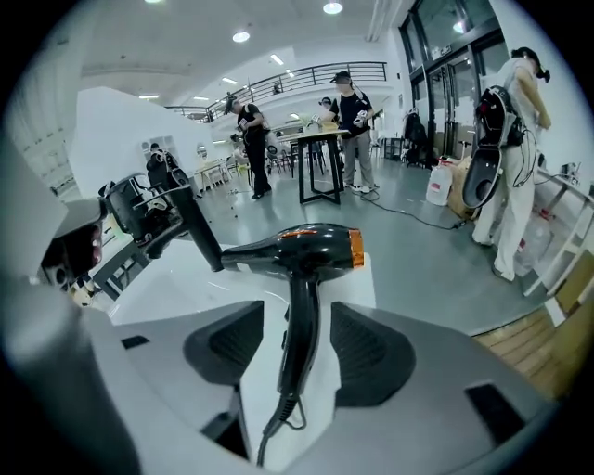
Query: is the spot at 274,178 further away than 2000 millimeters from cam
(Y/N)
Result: Y.
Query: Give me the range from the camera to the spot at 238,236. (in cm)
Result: Roughly 130.7 centimeters.
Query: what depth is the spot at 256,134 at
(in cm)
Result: Roughly 172.4 centimeters.
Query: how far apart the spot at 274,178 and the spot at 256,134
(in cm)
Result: Roughly 146.0 centimeters.
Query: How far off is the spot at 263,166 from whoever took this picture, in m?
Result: Roughly 2.039 meters.
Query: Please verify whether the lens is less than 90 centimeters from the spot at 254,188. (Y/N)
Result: N.
